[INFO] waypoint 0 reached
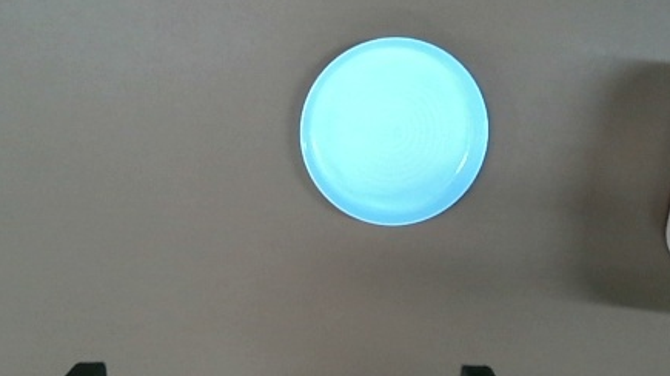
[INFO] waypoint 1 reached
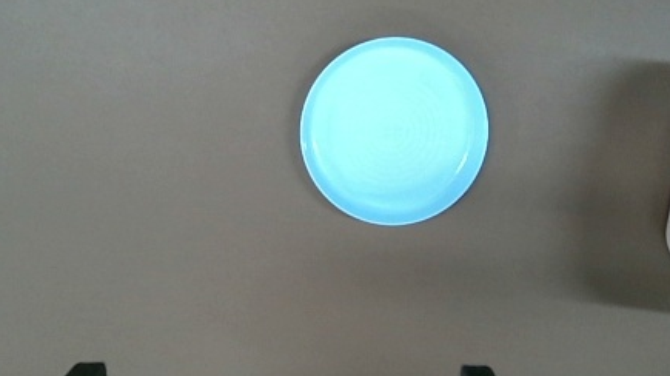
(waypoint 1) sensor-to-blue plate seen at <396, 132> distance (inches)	23.6
